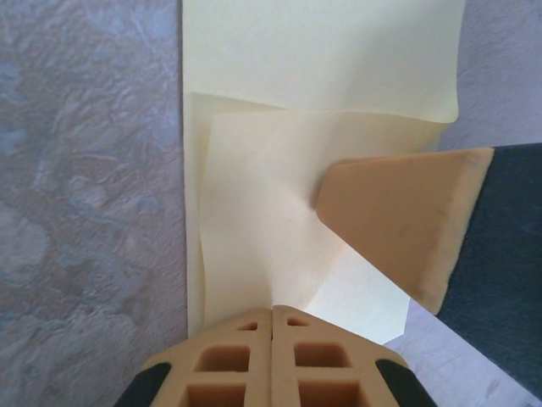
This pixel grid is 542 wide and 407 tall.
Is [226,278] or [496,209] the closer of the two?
[496,209]

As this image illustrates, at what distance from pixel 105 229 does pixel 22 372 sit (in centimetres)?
3.2

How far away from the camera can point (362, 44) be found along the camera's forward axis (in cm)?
9.0

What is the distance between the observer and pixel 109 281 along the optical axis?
69 millimetres

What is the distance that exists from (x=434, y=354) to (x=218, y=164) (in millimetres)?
169

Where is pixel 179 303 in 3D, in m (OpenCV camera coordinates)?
(-0.021, 0.025, 0.079)

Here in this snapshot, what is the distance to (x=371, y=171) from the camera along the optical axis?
0.266 ft

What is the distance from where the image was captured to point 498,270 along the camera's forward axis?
63 millimetres

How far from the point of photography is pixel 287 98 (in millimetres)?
81

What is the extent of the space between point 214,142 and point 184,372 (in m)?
0.047

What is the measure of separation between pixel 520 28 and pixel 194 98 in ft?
0.479

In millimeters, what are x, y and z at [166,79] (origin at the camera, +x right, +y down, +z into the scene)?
(-20, -24, 64)

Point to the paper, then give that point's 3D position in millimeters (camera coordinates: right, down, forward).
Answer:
(322, 59), at (14, -36, 84)

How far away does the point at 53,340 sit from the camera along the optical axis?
65 millimetres

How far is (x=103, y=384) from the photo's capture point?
0.074 metres

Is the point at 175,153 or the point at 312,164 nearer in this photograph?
the point at 175,153

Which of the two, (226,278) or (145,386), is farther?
(226,278)

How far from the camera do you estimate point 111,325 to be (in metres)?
0.071
